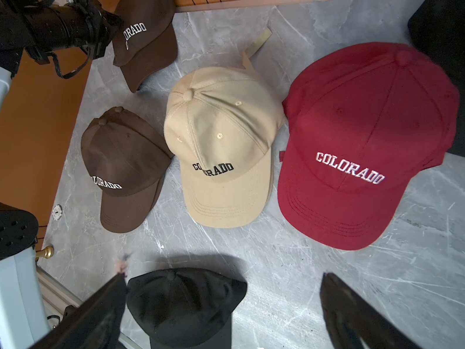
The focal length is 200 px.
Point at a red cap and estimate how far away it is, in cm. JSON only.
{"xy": [371, 103], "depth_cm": 20.8}
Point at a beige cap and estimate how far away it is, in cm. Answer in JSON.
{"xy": [225, 119], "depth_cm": 28.2}
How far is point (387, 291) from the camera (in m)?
0.278
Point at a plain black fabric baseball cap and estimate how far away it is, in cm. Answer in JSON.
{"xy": [181, 303], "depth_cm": 31.2}
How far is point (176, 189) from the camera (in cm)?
42.9
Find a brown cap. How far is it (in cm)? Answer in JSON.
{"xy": [127, 154], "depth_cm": 35.9}
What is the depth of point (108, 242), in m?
0.480
